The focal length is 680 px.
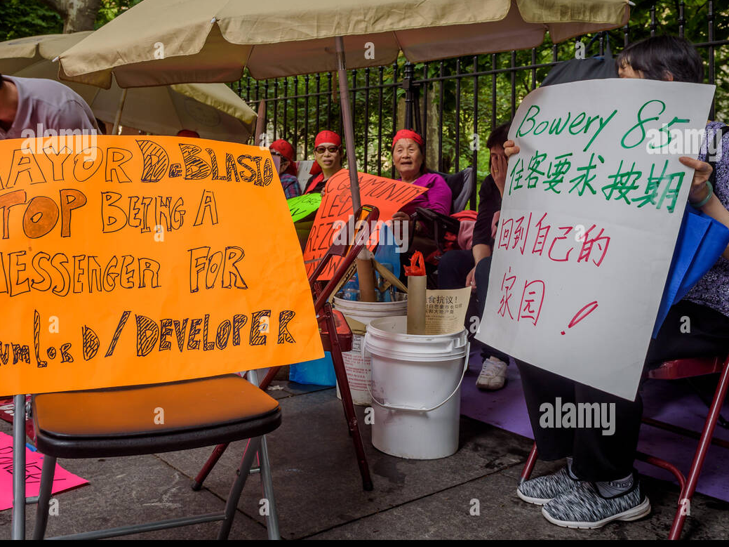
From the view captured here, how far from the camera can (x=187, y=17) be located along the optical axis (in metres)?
2.61

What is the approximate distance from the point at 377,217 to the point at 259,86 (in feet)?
23.9

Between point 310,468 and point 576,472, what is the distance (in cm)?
115

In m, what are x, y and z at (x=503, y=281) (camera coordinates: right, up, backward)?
(0.51, -0.03, -2.52)

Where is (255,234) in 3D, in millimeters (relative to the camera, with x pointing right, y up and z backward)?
(-321, 116, -2021)

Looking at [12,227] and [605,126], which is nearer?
[12,227]

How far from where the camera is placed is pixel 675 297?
6.83 ft

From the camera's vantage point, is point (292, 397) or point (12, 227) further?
point (292, 397)

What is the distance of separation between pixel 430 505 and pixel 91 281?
154 centimetres

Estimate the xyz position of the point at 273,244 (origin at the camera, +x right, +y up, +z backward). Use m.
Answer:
(-0.27, 0.09, -2.02)

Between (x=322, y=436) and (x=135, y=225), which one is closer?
(x=135, y=225)

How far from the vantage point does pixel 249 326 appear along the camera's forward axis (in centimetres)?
191

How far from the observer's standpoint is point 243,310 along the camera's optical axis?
6.29 ft

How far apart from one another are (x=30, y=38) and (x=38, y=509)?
6262 millimetres

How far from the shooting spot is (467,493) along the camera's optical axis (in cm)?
275

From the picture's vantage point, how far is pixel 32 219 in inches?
72.7

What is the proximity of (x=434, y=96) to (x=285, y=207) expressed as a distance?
6.42 meters

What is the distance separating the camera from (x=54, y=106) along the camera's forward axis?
3.37 m

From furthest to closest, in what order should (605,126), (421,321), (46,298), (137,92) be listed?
(137,92)
(421,321)
(605,126)
(46,298)

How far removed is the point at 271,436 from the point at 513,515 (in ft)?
4.42

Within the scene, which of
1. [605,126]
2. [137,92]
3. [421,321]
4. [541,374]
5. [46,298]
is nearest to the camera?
[46,298]

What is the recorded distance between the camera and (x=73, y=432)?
1.58 m

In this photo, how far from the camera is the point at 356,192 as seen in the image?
315cm
